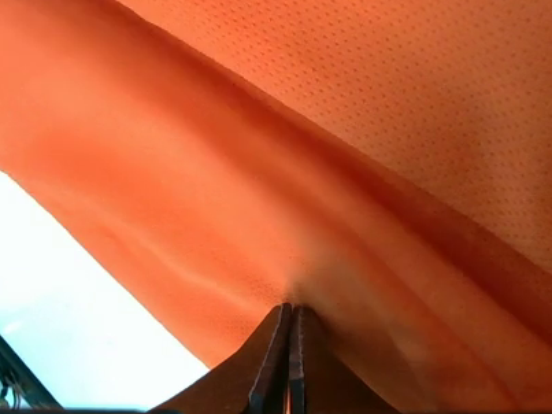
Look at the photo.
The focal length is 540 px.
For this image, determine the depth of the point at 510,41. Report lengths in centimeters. 8.7 centimeters.
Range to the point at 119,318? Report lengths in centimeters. 24.7 centimeters.
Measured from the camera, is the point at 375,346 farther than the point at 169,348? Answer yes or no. No.
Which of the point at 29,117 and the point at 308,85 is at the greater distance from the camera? The point at 29,117.
